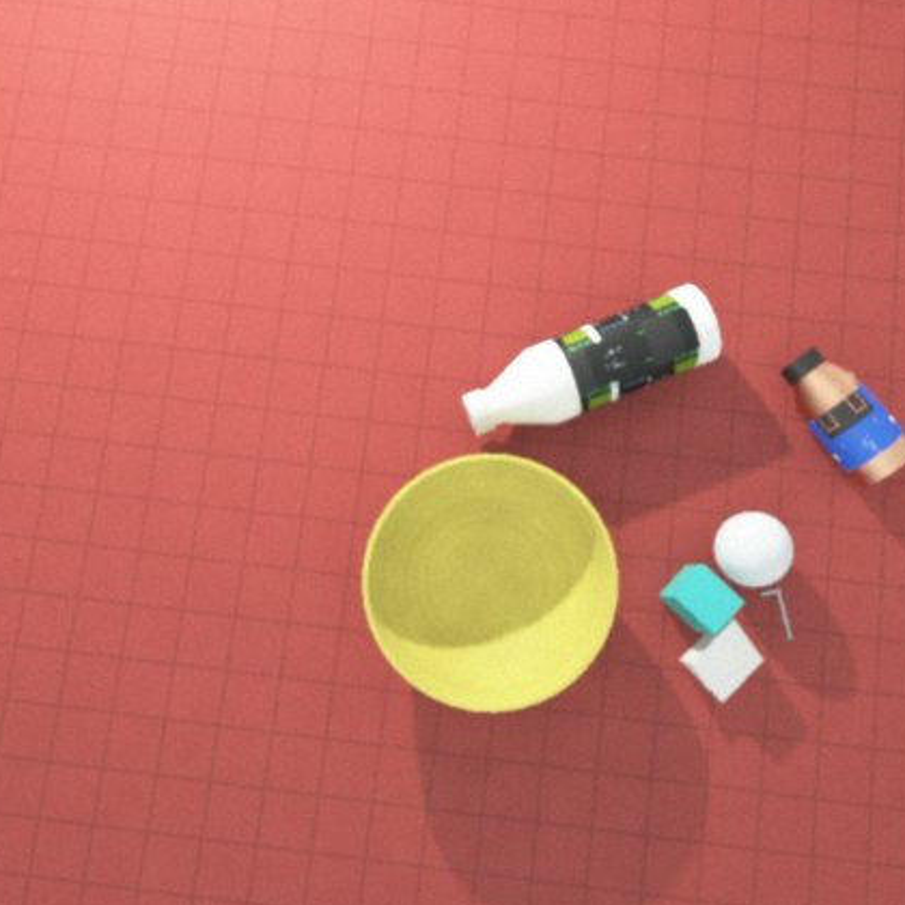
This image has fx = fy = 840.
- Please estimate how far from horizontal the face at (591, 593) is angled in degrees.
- 64°
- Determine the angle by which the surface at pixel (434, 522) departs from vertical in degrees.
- 44°
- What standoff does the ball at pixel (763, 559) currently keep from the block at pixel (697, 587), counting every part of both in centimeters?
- 1 cm
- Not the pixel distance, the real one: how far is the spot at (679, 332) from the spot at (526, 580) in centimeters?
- 21 cm
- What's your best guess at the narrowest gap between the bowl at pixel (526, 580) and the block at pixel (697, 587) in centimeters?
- 5 cm
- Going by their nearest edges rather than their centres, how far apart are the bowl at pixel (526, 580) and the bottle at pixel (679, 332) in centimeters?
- 3 cm
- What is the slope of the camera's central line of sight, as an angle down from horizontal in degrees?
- 81°
